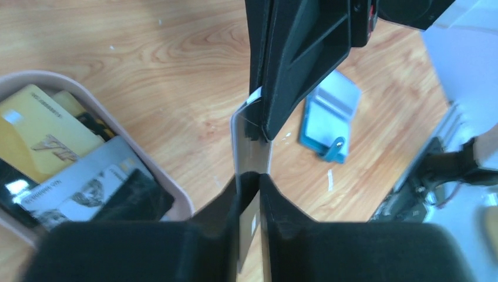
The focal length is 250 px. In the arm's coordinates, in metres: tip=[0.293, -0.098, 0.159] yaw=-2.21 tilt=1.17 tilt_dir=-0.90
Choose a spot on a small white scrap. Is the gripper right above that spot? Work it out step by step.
Small white scrap: pixel (329, 173)
Going straight down, the gripper lands at: (180, 186)
Error right in the image ≈ 0.238 m
Error up in the image ≈ 0.032 m
Image right, in the arm's axes = (cos(yaw), sin(yaw)) = (cos(-2.21), sin(-2.21)) = (-0.597, -0.803)
Image up, in the arm's axes = (-sin(yaw), cos(yaw)) = (0.803, -0.597)
Move = error right × image right + error up × image up = 0.238 × (-0.597, -0.803) + 0.032 × (0.803, -0.597) = (-0.116, -0.210) m
Target = tip + move = (0.293, -0.098) + (-0.116, -0.210) = (0.177, -0.308) m
Length of the move = √((-0.116)² + (-0.210)²) = 0.240 m
Lined up (within 0.02 m)? 0.240 ≥ 0.02, so no
